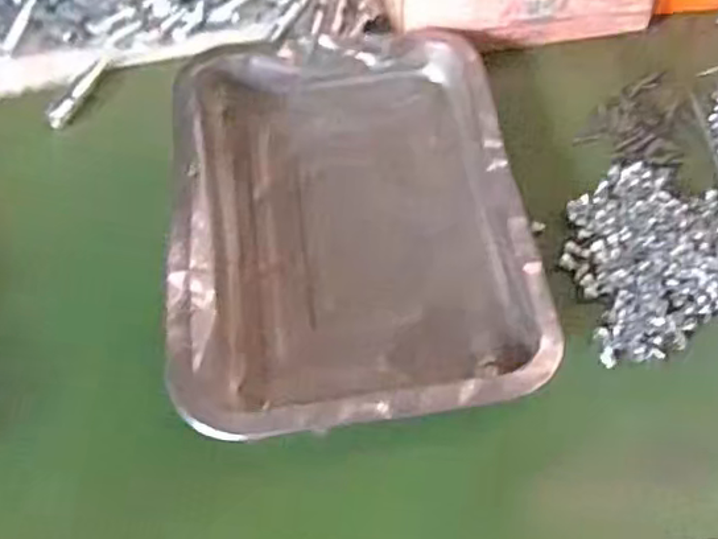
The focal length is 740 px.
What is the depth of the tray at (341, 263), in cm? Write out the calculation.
Opposite edges: (371, 37), (371, 423)
Real size ≈ 21.5 cm
Size in pixels = 423 - 37 = 386 px
Distance from the camera = focal length * real size / size in pixels = 740 * 21.5 / 386 = 41.2 cm
